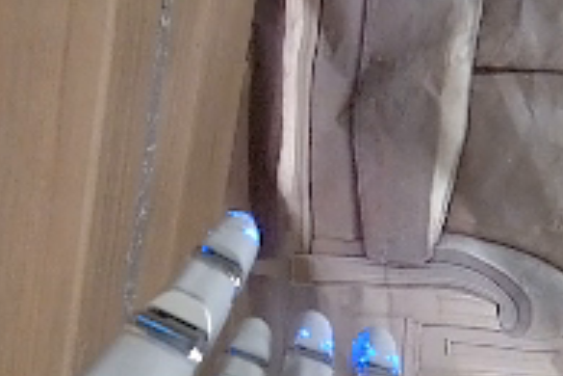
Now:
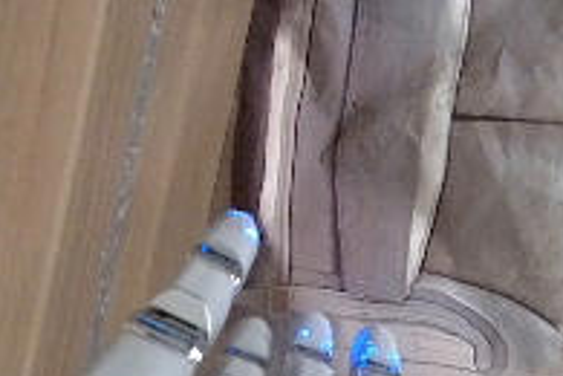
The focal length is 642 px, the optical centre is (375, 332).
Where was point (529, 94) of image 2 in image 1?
[554, 42]
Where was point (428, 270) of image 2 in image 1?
[451, 230]
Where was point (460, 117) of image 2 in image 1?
[481, 69]
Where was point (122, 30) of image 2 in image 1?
[132, 32]
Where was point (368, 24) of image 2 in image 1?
out of view
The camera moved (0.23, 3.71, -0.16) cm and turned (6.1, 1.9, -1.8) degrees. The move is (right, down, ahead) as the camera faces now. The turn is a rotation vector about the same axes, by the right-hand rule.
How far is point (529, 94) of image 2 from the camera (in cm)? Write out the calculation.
Same point in image 1: (554, 42)
Lens distortion: small, but non-square pixels can throw off triangulation
Estimated depth ~ 64.4 cm
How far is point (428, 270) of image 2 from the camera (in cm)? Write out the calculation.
Same point in image 1: (451, 230)
Lens distortion: small, but non-square pixels can throw off triangulation
Estimated depth ~ 69.3 cm
